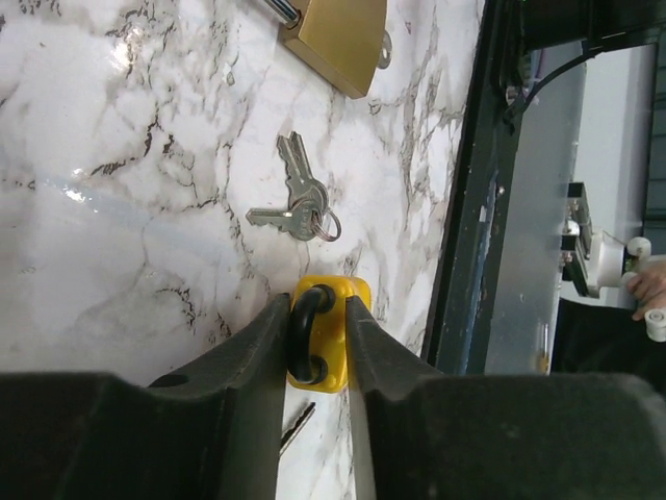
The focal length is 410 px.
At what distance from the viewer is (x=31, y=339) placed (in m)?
0.105

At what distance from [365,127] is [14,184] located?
0.164m

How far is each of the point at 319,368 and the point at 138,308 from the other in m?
0.065

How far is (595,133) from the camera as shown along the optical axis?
2.228 meters

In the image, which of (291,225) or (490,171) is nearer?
(291,225)

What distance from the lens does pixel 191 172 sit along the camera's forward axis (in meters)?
0.139

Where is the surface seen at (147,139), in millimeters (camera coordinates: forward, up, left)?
(126, 36, 59)

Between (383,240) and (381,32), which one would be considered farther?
(383,240)

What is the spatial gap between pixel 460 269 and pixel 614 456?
340 mm

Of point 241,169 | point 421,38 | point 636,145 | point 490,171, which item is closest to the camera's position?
point 241,169

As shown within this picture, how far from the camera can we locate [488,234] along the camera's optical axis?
405 millimetres

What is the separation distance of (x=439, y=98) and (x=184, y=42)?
0.212 m

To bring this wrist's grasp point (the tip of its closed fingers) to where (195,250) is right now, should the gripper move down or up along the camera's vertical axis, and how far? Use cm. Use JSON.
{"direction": "up", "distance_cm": 2.0}

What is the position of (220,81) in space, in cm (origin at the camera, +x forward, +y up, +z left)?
(14.6, 6.2, 4.2)

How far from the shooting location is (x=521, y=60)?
0.438 metres

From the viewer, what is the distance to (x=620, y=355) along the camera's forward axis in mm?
990

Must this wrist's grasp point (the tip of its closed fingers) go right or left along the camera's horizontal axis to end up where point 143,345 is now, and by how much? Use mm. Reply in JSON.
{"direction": "left", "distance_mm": 55}

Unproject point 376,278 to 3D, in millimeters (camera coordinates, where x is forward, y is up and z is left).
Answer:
(242, -14, -24)

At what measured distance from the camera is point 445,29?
29.9cm

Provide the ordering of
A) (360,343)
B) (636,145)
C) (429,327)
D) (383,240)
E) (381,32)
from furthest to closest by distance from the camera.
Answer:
(636,145), (429,327), (383,240), (381,32), (360,343)

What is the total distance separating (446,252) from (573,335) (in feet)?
2.950

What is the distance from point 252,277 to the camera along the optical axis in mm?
165

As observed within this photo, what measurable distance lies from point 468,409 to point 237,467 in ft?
0.182

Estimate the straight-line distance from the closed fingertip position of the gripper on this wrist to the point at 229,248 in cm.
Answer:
4.0

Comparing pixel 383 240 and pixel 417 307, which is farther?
pixel 417 307

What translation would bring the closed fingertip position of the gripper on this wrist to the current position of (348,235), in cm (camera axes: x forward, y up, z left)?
(6.7, 2.9, -1.3)

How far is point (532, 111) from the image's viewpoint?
522 mm
